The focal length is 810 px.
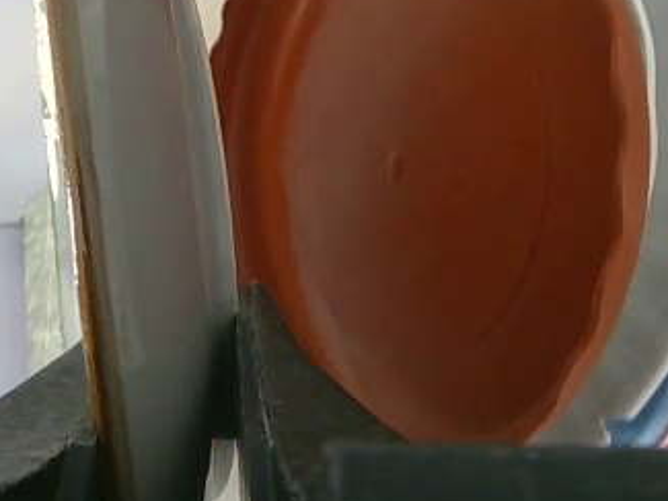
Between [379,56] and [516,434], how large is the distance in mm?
104

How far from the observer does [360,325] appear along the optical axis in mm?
231

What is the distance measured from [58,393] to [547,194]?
0.372 ft

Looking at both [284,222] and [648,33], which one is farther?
[284,222]

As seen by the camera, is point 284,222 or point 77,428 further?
point 284,222

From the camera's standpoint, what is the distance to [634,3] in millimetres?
182

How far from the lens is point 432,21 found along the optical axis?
0.660ft

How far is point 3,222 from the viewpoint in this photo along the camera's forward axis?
1015mm

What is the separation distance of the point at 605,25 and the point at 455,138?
0.181ft

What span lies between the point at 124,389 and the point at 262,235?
178mm

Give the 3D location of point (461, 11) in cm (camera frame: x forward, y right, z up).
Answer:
(19.2, 3.0, 5.7)

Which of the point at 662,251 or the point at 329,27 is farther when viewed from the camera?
the point at 329,27

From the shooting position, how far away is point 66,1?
7.6 cm

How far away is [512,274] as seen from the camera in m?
0.182

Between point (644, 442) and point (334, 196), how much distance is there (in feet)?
0.341

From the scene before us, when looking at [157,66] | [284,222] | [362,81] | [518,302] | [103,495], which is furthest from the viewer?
[284,222]

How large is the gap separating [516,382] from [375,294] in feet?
0.189

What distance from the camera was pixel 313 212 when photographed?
25.0 centimetres

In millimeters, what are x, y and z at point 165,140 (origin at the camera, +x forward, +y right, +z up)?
(105, -22, 15)

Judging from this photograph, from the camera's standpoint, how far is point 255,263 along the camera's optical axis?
25.7 cm

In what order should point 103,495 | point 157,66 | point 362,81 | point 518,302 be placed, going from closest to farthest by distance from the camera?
point 103,495 → point 157,66 → point 518,302 → point 362,81

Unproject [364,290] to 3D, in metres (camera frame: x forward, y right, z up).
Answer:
(0.230, 0.008, -0.011)

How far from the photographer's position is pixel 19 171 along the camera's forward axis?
0.834 m
